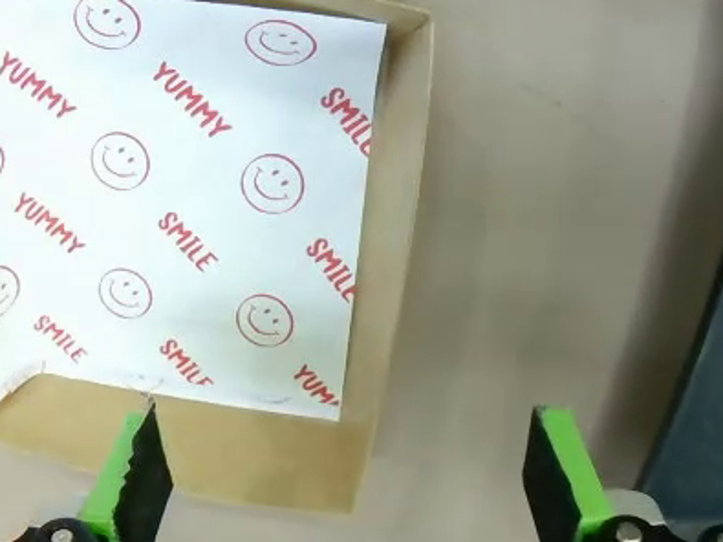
Looking at this photo, is the spot at pixel column 68, row 85 or the spot at pixel column 304, row 341 farther from where the picture was taken? the spot at pixel column 304, row 341
Compute the depth of the spot at pixel column 127, row 187 in camera coordinates. 18.4 cm
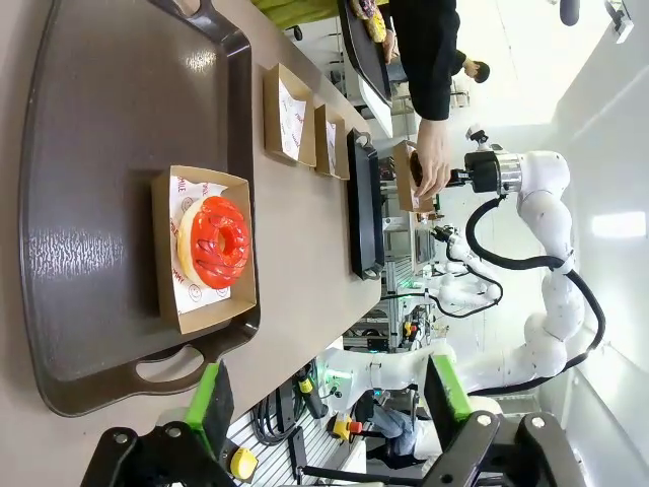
Looking at this photo, is the spot at pixel column 78, row 334 or the spot at pixel column 610, row 195 farther from where the picture was taken? the spot at pixel column 610, row 195
Compute the depth of the spot at pixel column 606, row 384 in camera coordinates. 241.9 cm
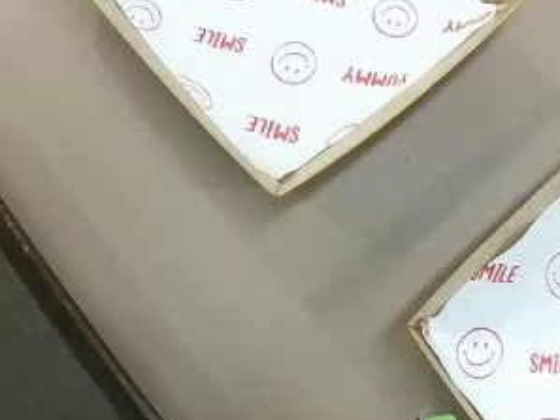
Compute the depth of the spot at pixel column 376, row 181 in camera coordinates. 25.2 cm
